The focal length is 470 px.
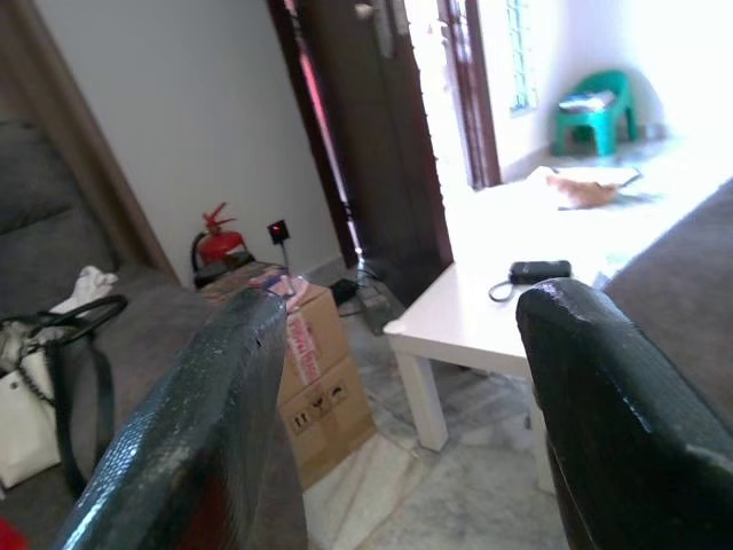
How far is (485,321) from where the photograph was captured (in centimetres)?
84.9

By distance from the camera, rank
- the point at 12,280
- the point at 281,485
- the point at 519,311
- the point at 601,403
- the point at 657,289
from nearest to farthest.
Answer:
1. the point at 601,403
2. the point at 519,311
3. the point at 657,289
4. the point at 281,485
5. the point at 12,280

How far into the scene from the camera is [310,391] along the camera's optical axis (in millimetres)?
984

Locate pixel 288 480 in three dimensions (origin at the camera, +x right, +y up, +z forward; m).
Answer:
(-0.136, -0.337, 0.759)

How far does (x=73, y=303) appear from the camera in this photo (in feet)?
2.903

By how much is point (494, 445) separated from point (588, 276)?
41.7 centimetres

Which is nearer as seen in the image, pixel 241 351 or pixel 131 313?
pixel 241 351

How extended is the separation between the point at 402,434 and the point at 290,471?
405 millimetres

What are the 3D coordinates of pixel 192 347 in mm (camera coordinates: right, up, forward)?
(-27, -11, 71)

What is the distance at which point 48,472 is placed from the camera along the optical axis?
650mm

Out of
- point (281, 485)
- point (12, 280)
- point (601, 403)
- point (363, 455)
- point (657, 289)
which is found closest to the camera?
point (601, 403)

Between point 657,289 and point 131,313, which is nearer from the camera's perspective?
point 657,289

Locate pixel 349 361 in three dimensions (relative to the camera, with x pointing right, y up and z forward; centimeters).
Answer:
(-4.6, -19.3, 104.6)

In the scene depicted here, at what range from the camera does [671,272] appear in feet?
1.571

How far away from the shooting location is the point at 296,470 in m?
0.774

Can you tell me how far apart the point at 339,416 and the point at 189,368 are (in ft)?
3.357

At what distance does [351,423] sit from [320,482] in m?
0.146

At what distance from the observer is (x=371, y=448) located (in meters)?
1.087

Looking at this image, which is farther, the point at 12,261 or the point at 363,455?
the point at 363,455

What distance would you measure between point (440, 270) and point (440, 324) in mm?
256

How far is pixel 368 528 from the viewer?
0.913m

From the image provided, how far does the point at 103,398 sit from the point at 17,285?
453 millimetres

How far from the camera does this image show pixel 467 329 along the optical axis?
2.770 ft
